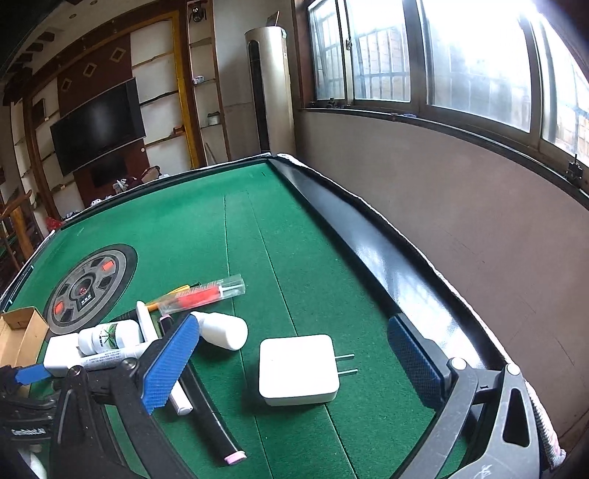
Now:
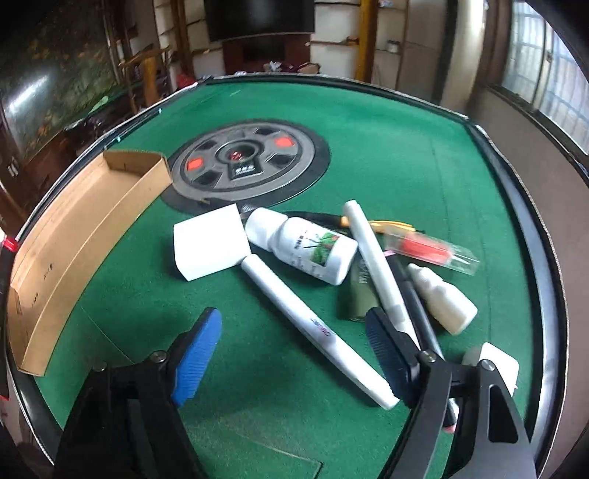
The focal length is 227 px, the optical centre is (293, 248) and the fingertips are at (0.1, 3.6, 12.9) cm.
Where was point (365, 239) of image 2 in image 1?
[141, 319]
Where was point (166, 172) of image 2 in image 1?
[42, 320]
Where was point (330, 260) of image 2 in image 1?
[117, 343]
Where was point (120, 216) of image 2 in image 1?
[25, 361]
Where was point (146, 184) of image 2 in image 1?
[31, 333]
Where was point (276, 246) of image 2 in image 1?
[95, 348]
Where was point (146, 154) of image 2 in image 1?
[25, 309]
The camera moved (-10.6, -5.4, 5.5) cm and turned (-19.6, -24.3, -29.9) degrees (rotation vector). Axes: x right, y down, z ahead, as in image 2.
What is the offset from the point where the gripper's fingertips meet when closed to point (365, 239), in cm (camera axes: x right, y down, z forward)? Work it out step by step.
Match in image 1: (141, 319)
Lens distortion: too large to triangulate
Depth ≈ 15.4 cm
Right of the camera ≈ 5.1 cm
Down from the camera ≈ -0.6 cm
Offset = (right, down, depth) - fingertips = (5.1, -0.6, 15.4) - (0.1, 3.6, 12.9) = (5.0, -4.2, 2.5) cm
Between the fingers? no
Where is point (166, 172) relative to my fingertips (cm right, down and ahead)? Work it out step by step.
Match in image 1: (42, 320)
Lens distortion: too large to triangulate
Depth ≈ 22.7 cm
Right of the camera ≈ -15.0 cm
Down from the camera ≈ -9.0 cm
Offset = (right, down, depth) - fingertips = (-15.0, -9.0, 22.7) - (0.1, 3.6, 12.9) = (-15.1, -12.6, 9.8) cm
Between the fingers? no
